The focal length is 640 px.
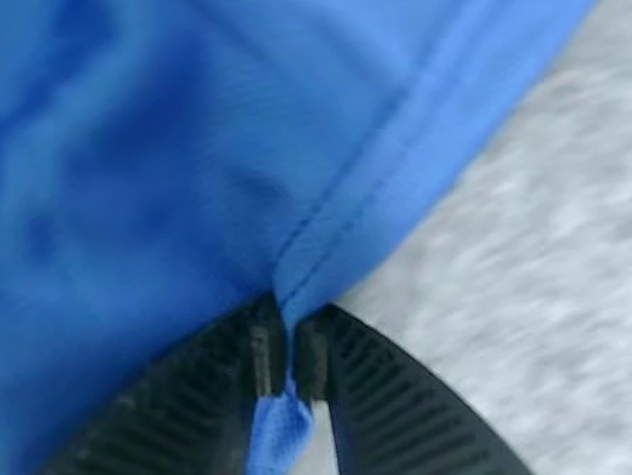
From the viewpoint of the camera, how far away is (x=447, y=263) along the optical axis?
0.384 feet

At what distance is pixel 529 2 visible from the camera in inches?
3.76

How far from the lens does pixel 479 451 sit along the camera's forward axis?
0.087 m

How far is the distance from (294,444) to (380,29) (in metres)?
0.077

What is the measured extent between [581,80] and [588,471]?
7.5cm

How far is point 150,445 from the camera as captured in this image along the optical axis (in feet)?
0.297

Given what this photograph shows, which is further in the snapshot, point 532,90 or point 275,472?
point 275,472

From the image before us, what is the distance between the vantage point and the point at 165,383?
10.1 cm

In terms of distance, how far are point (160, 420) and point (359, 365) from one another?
0.101 ft

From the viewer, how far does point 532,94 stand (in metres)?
0.104

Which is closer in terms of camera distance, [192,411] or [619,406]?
[192,411]

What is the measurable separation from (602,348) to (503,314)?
19mm

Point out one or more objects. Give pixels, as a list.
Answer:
- blue shirt (194, 70)

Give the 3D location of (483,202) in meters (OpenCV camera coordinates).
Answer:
(0.030, -0.006, 0.113)

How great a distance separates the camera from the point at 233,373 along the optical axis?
105 millimetres

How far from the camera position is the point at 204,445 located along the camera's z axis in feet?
0.300

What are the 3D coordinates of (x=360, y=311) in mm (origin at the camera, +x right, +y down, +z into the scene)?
(8, 13, 117)
